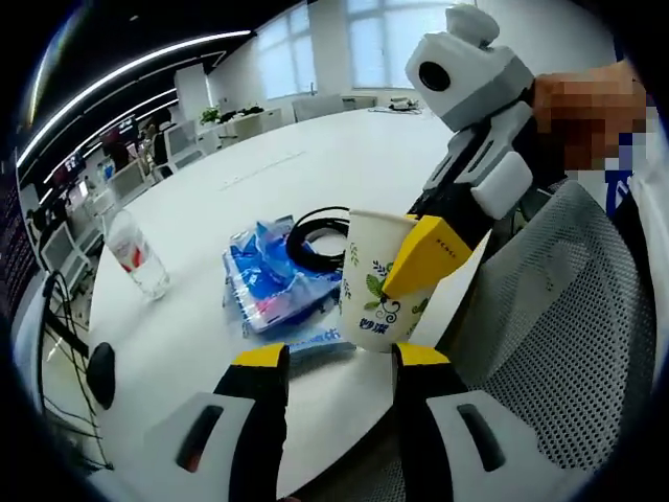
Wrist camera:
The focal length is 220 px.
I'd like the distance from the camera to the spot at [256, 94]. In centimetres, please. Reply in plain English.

The estimated depth of the spot at [256, 94] from the camera is 348.7cm.

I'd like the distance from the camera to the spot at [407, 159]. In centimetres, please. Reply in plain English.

The estimated depth of the spot at [407, 159] from the camera is 52.9cm.

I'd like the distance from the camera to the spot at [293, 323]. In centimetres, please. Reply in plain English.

The estimated depth of the spot at [293, 323] from the camera is 20.1cm.

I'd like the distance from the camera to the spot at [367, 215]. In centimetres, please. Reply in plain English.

The estimated depth of the spot at [367, 215] from the camera is 12.0cm.

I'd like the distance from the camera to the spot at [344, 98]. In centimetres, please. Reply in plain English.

The estimated depth of the spot at [344, 98] from the camera is 207.5cm.

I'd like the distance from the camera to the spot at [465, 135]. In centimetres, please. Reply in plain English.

The estimated depth of the spot at [465, 135] from the camera is 12.1cm.

